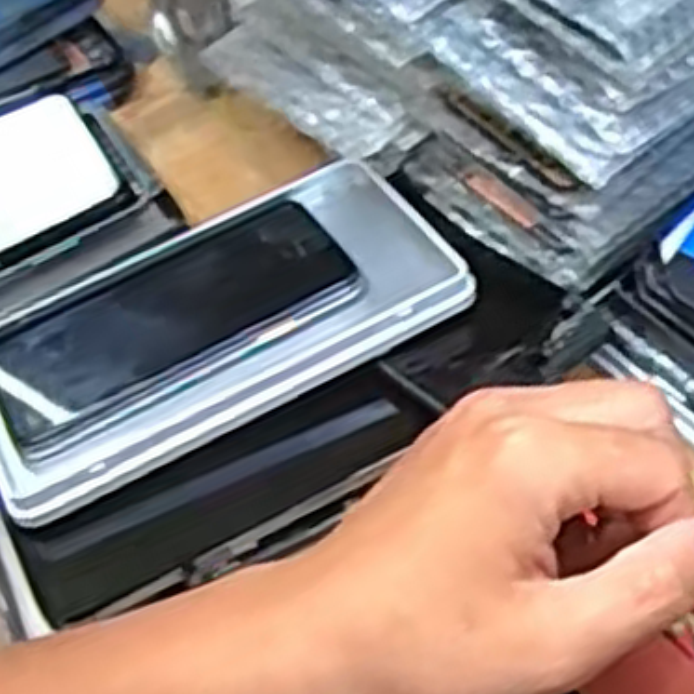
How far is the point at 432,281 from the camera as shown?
0.468 metres

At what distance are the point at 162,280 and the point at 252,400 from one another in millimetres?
77

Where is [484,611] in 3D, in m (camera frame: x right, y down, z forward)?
(0.037, 0.069, 0.332)

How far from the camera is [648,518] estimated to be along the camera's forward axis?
13.68 inches

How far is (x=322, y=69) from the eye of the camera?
0.507 m

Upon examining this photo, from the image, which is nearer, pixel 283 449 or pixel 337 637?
pixel 337 637

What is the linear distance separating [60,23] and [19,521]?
0.851 ft

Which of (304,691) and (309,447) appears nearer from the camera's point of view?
(304,691)

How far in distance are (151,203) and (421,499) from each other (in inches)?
9.18

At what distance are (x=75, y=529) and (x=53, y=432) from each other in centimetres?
3.8

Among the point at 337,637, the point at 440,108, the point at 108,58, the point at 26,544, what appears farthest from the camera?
the point at 108,58

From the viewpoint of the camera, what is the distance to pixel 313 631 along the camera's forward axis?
1.128 ft

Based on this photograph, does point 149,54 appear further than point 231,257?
Yes

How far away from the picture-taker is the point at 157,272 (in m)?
0.506

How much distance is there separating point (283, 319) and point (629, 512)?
6.70 inches

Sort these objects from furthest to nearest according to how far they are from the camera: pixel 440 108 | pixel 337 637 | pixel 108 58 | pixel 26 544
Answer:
pixel 108 58 > pixel 440 108 > pixel 26 544 > pixel 337 637

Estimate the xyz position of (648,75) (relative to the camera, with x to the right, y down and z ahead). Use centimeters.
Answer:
(10.2, -9.2, 41.1)

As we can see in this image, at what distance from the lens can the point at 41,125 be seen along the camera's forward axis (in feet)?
1.791

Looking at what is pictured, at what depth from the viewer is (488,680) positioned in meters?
0.333

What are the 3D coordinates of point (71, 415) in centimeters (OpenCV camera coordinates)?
(-9.8, 2.4, 46.2)

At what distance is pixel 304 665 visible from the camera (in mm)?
343

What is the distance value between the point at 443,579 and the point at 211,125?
0.315m

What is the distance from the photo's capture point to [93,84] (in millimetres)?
579
